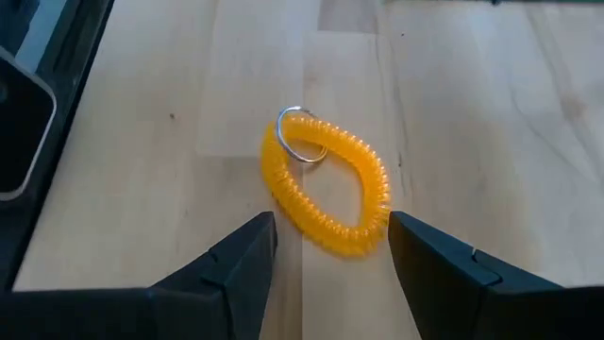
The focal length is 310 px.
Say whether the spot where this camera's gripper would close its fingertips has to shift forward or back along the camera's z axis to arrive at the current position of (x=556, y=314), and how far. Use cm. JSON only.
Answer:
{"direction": "back", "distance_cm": 6.5}

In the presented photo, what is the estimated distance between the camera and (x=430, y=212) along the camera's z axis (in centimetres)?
12.2

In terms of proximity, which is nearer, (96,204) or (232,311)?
(232,311)

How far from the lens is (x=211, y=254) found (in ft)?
0.233

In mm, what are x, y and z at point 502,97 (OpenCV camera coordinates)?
(92, -34, 144)

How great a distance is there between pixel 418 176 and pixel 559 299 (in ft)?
0.285

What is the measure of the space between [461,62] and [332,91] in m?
0.067

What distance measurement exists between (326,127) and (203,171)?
0.055 metres

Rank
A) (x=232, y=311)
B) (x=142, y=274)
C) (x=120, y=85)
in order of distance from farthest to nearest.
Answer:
1. (x=120, y=85)
2. (x=142, y=274)
3. (x=232, y=311)

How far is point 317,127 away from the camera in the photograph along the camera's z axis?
132mm

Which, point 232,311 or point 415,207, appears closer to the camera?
point 232,311

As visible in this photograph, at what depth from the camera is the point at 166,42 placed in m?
0.154

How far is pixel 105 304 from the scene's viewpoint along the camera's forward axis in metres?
0.035

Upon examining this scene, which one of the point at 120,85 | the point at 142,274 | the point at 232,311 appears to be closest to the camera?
the point at 232,311

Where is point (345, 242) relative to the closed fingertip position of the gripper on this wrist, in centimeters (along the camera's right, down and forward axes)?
(0.4, 0.9, 0.8)

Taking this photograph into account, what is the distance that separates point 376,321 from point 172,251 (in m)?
0.080

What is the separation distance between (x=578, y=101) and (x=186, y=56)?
0.189 meters

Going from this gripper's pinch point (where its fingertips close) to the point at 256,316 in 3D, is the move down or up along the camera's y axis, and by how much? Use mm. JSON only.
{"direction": "down", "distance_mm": 20}

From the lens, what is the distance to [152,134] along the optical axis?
13.5 centimetres

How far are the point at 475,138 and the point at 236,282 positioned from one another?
0.394 ft

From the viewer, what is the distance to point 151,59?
0.492ft

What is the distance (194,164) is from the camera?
5.11 inches

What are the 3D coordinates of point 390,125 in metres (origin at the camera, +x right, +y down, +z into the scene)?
(0.037, -0.020, 0.138)

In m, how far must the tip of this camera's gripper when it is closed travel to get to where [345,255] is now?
0.016

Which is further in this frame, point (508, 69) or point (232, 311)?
point (508, 69)

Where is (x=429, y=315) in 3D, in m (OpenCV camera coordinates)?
(0.031, 0.038, 0.078)

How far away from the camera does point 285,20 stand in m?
0.162
